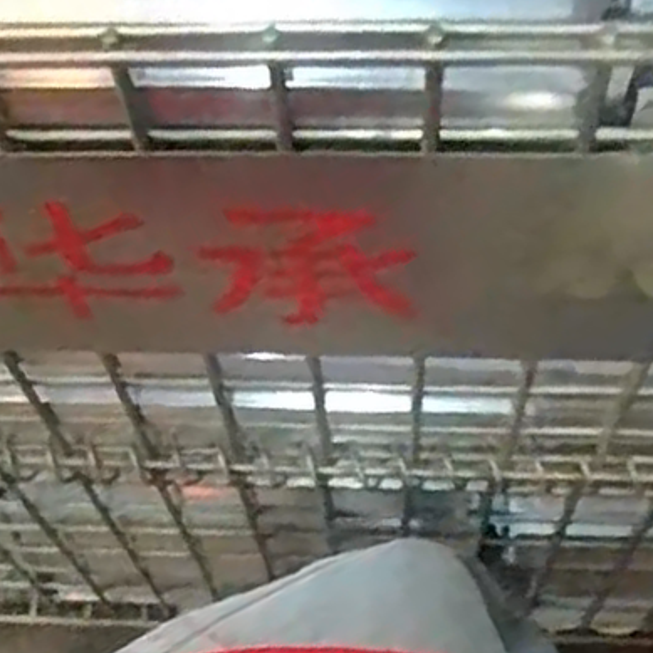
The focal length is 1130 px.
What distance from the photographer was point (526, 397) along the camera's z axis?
561 millimetres

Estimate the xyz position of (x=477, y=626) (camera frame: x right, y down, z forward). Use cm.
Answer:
(8.4, 16.7, 63.2)

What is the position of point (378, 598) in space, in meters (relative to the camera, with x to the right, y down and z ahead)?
(0.026, 0.138, 0.575)

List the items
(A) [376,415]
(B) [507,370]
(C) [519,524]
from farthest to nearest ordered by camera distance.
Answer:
(C) [519,524] > (A) [376,415] > (B) [507,370]

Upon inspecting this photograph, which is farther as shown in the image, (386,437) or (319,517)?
(319,517)

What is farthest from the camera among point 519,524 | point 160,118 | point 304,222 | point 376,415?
point 519,524

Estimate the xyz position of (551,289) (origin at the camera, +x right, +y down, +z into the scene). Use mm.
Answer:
(89, -15, 455)

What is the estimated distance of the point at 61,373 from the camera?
570 mm

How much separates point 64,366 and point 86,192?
17.0 cm

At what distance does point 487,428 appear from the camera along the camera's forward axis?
0.603 meters

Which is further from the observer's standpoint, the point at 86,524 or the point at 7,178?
the point at 86,524

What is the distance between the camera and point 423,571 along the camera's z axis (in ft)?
2.022

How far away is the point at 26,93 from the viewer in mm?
382

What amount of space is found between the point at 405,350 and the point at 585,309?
0.085 metres

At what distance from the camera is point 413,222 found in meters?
0.422

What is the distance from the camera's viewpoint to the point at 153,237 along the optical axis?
437 mm

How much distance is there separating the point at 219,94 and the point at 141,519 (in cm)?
45.2

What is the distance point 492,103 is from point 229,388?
0.242 m

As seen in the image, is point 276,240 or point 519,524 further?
point 519,524

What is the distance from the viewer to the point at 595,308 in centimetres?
46.8

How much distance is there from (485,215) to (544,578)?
47.1 centimetres

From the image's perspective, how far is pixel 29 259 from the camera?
455 millimetres

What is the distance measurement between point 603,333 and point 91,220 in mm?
220
